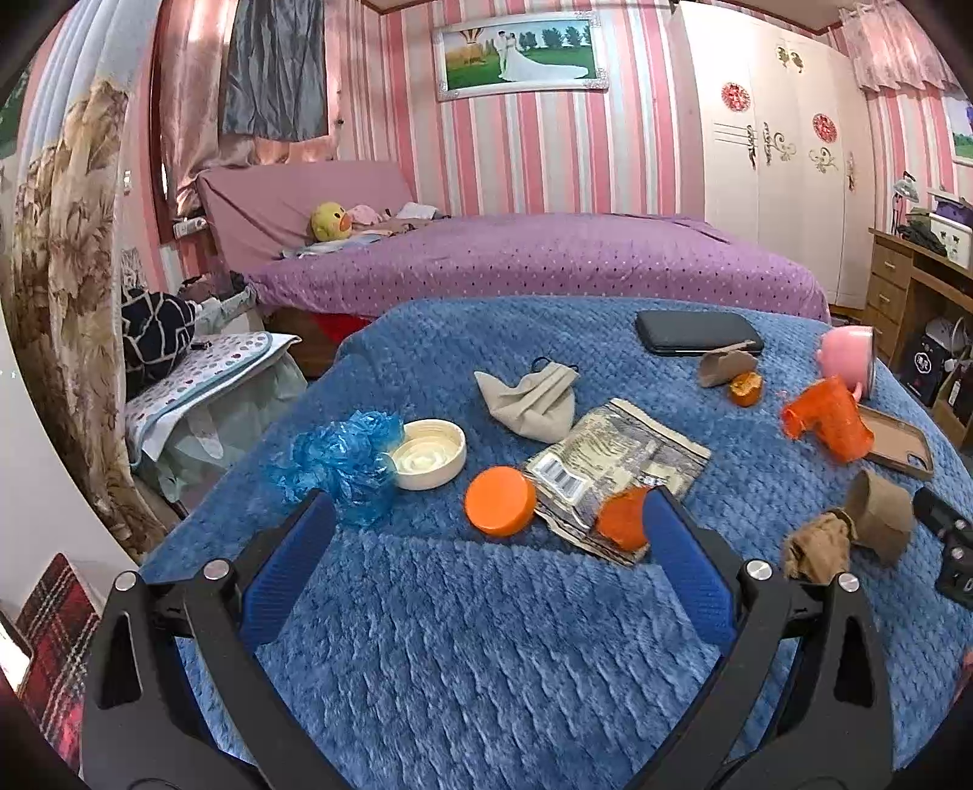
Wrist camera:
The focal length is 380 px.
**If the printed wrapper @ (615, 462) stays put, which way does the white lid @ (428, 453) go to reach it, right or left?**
right

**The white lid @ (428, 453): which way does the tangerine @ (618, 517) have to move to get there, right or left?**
left

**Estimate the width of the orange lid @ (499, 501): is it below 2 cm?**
no

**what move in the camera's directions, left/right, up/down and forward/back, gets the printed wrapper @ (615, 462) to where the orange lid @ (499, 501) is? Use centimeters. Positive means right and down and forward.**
[-7.5, +1.4, -2.7]

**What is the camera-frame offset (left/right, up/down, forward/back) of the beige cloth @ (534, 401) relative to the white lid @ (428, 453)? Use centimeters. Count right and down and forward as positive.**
[+7.5, -3.4, +2.4]

